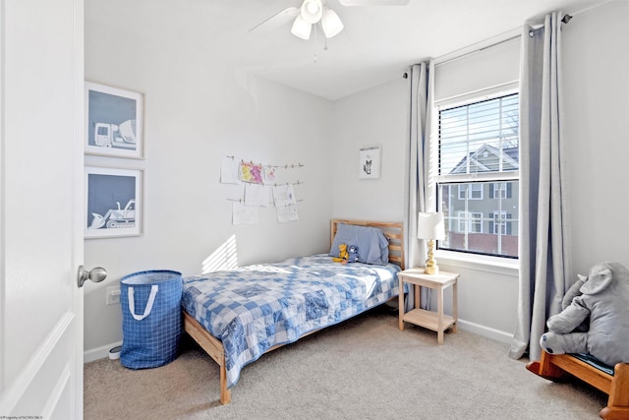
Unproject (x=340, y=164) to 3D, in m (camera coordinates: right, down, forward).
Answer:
(0.36, -0.62, 4.12)

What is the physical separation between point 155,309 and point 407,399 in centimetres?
184

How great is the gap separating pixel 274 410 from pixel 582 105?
3.05m

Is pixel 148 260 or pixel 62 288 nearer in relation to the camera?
pixel 62 288

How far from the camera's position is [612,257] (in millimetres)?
2148

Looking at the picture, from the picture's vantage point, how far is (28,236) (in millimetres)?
537

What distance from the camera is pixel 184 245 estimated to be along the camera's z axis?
285 centimetres

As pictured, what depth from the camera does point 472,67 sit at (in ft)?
9.45

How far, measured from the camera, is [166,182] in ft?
8.96

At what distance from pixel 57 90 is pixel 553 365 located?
9.59 ft

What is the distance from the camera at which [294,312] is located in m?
2.24

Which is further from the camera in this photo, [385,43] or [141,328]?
[385,43]

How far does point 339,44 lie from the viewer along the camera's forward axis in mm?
2721

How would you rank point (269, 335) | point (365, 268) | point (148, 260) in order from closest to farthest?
1. point (269, 335)
2. point (148, 260)
3. point (365, 268)

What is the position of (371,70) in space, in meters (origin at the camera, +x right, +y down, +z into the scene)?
(0.61, -1.51, 3.25)

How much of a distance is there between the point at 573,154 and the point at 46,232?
10.1 ft

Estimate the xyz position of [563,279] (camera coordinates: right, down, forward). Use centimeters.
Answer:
(185, 52, 222)

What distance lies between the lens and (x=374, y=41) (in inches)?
105

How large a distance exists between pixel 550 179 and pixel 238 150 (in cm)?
283

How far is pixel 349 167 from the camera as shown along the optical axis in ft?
13.1

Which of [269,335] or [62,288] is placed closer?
[62,288]

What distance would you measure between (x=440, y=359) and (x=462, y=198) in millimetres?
1557

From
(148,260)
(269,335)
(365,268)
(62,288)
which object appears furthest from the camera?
(365,268)
